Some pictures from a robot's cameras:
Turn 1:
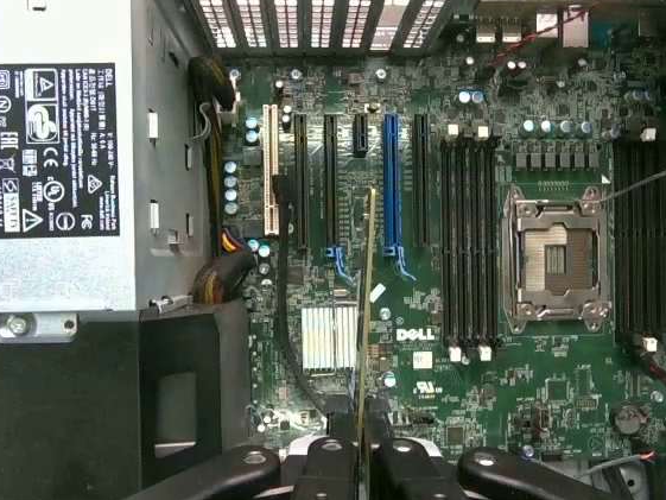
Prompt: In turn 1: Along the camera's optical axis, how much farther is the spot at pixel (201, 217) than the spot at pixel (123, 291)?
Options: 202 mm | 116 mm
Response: 116 mm

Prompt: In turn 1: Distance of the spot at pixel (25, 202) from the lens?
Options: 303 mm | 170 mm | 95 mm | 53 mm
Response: 170 mm

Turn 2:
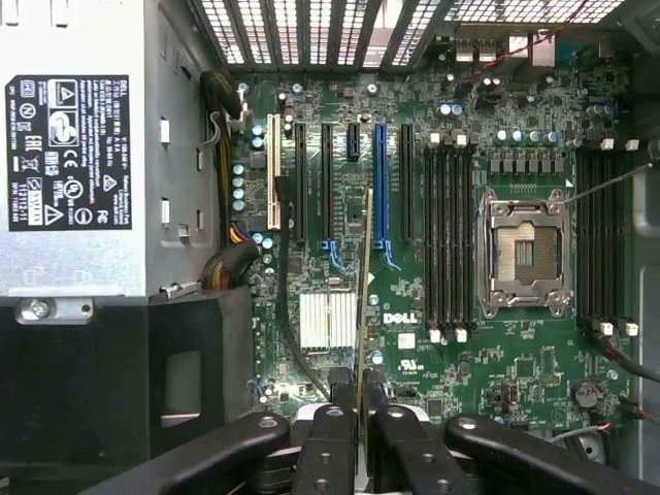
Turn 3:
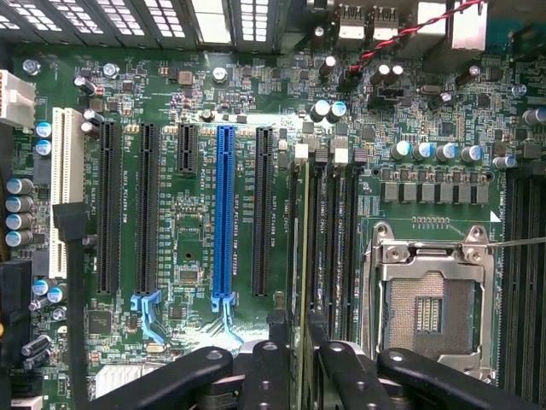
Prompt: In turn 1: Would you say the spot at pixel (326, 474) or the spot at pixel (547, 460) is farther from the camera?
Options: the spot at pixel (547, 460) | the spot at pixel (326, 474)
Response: the spot at pixel (547, 460)

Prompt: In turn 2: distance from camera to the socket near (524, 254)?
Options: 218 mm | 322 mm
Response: 322 mm

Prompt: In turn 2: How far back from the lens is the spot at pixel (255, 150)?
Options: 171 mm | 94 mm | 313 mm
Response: 313 mm

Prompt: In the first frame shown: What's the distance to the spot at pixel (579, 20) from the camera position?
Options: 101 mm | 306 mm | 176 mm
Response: 306 mm

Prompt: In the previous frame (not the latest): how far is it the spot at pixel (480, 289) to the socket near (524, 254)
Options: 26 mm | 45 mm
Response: 45 mm

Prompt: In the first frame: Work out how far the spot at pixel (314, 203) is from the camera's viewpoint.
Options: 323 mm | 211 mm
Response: 323 mm

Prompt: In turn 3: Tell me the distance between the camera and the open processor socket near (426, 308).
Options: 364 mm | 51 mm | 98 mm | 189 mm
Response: 189 mm

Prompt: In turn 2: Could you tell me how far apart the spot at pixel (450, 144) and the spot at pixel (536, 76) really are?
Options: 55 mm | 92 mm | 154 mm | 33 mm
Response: 92 mm

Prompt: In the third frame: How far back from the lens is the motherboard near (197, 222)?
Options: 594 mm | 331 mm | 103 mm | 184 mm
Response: 184 mm

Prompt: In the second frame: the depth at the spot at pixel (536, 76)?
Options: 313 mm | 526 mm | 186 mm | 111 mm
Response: 313 mm

